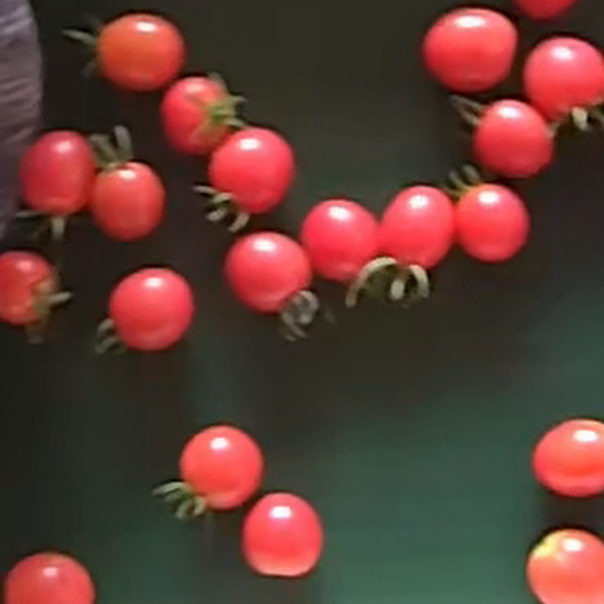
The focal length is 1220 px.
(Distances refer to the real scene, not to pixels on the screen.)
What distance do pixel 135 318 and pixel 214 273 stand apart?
0.034 m

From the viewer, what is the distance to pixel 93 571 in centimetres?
42.5

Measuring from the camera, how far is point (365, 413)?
1.451 ft

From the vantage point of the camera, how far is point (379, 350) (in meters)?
0.441

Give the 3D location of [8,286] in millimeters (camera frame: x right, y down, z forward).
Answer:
(-101, -5, 417)

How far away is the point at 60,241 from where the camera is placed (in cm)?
41.9

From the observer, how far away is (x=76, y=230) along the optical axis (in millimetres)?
427

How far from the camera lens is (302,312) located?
0.413 m

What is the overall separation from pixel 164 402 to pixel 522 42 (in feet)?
0.563

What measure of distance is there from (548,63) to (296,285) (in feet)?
0.355

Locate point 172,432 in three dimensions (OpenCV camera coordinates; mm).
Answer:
(-46, 47, 433)

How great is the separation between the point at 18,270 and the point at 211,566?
0.410 feet

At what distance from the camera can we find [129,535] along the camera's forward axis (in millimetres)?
428

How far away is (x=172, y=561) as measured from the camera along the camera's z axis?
1.410ft

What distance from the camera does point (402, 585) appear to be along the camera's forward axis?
1.434 feet

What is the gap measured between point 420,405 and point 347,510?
46 mm

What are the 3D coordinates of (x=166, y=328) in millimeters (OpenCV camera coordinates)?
(-47, 9, 419)

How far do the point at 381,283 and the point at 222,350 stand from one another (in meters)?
0.063
